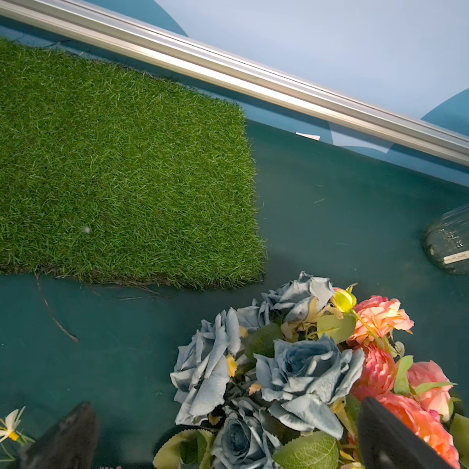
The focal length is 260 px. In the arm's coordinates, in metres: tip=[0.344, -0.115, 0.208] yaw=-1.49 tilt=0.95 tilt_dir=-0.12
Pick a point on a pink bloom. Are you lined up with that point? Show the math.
Pink bloom: pixel (425, 372)
Going straight down, the gripper lands at: (179, 394)
Gap right in the image: about 0.287 m
Gap up in the image: about 0.021 m
Image right, in the arm's axes = (cos(yaw), sin(yaw)) = (cos(-1.49), sin(-1.49)) = (0.081, -0.997)
Image up, in the arm's axes = (-sin(yaw), cos(yaw)) = (0.997, 0.081)
Move = gap right * image right + gap up * image up = 0.287 * (0.081, -0.997) + 0.021 * (0.997, 0.081) = (0.044, -0.284) m
Target = tip + move = (0.344, -0.115) + (0.044, -0.284) = (0.388, -0.399) m
Distance to move = sqrt(0.044^2 + (-0.284)^2) = 0.287 m
Lined up (within 0.02 m)? 0.287 >= 0.02, so no
